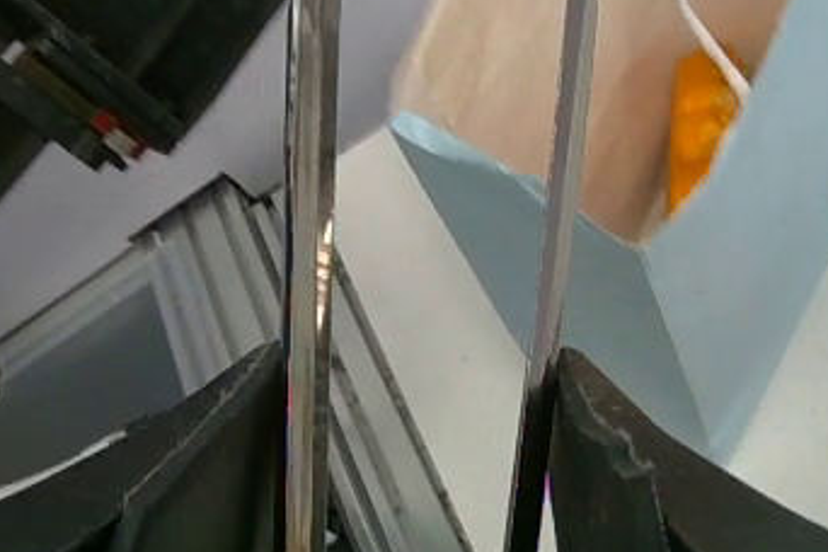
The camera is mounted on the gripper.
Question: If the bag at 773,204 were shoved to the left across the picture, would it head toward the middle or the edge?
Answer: The middle.

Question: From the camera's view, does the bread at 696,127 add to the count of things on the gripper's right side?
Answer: Yes.

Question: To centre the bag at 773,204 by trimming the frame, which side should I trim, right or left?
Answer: Left.

